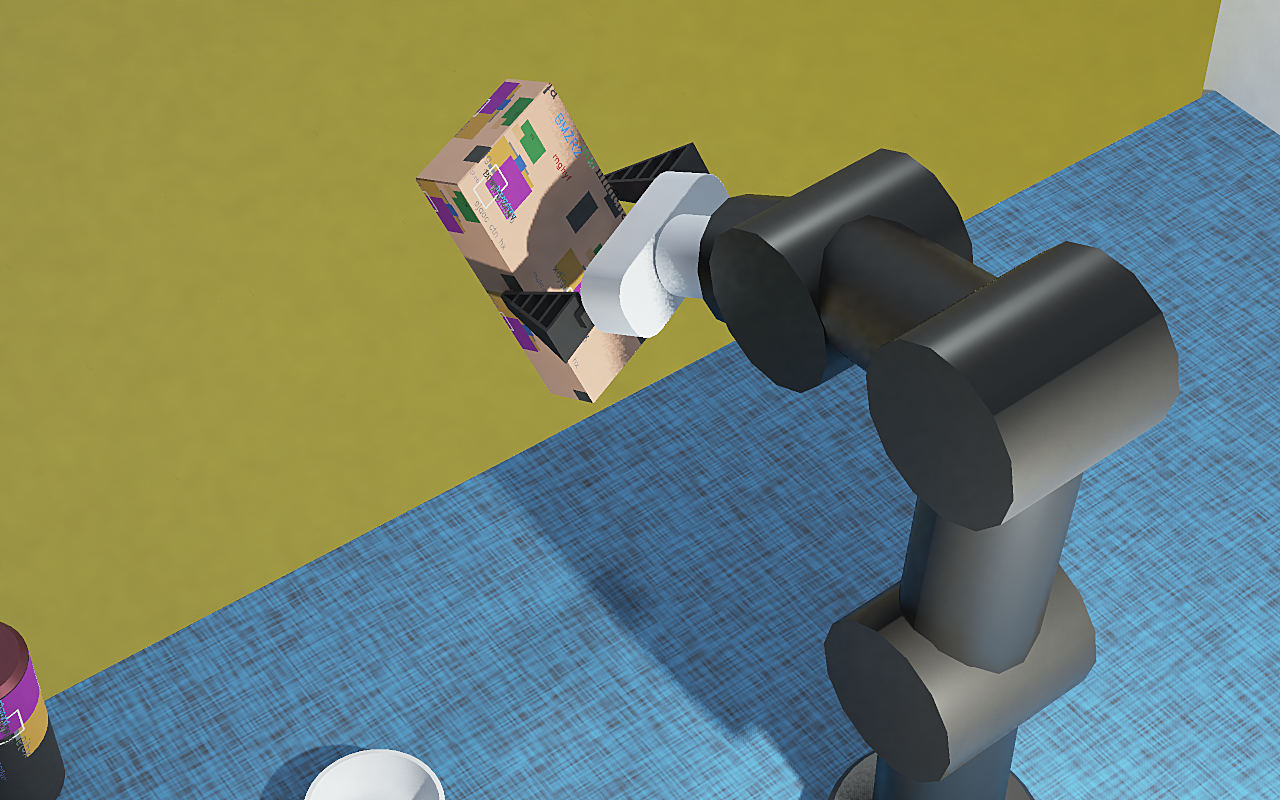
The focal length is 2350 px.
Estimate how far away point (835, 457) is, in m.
1.598
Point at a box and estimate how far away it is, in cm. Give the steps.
Pixel: (531, 219)
Opposite edges: (482, 283), (616, 198)
Span in the image = √((616 − 482)² + (283 − 198)²) = 159 px
Physical span ≈ 9.7 cm
Distance from the camera = focal length × physical span ÷ span in the image = 2350 × 9.7 ÷ 159 = 143.4 cm
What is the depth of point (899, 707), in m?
1.203
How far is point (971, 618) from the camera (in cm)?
115.2
